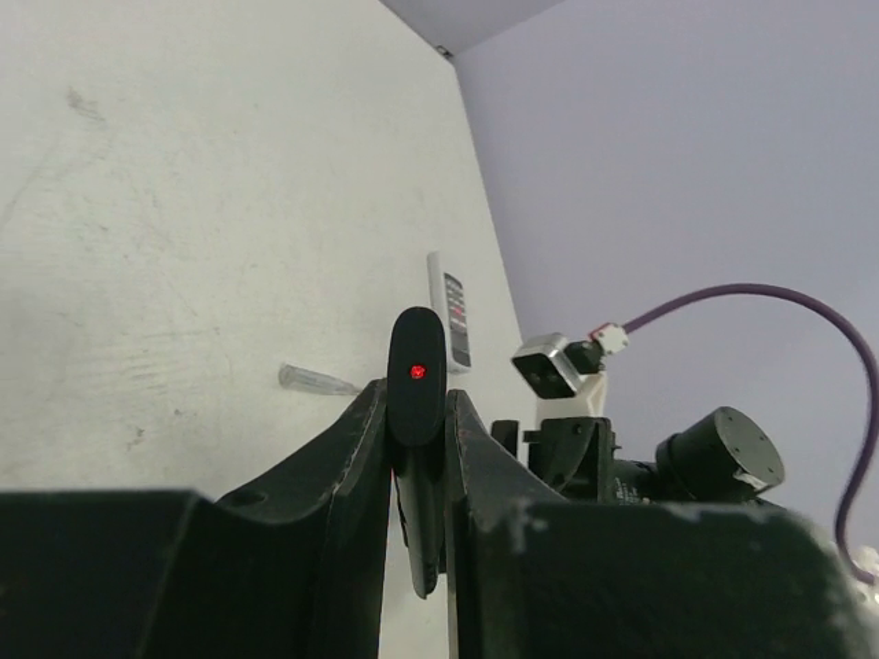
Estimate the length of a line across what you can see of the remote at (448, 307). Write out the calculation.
Actual size ≈ 13.3 cm
Edge pixels: (442, 256), (457, 372)
Apparent size = sqrt((457 - 442)^2 + (372 - 256)^2) = 117 px
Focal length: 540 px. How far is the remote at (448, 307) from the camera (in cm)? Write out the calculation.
Distance = focal length * actual size / apparent size = 540 * 13.3 / 117 = 61.4 cm
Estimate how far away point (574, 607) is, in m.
0.03
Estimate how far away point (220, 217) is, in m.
0.34
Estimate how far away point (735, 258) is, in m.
0.72
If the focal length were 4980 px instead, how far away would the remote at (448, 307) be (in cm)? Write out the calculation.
Distance = focal length * actual size / apparent size = 4980 * 13.3 / 117 = 566.1 cm
